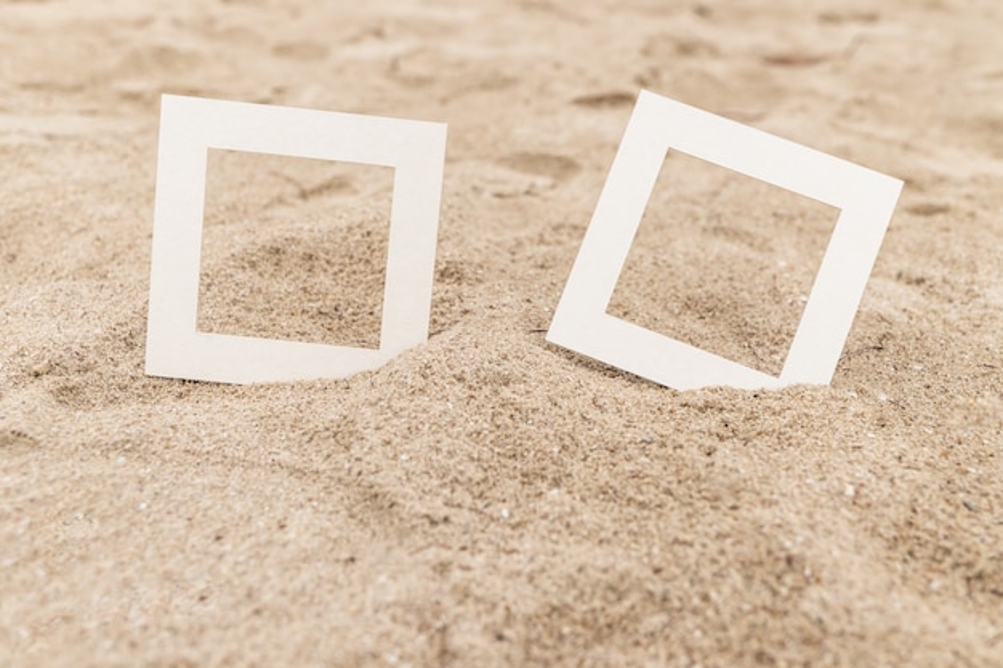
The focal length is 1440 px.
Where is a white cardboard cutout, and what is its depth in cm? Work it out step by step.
Location: (752, 162)
Edge pixels: (566, 287), (893, 207)
Apparent size = √((893 - 566)² + (287 - 207)²) = 337 px
Physical size ≈ 10.2 cm
Distance = focal length · physical size / apparent size = 1440 · 10.2 / 337 = 43.6 cm
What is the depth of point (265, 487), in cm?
38.8
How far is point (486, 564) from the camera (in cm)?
36.6
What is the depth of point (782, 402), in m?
0.419
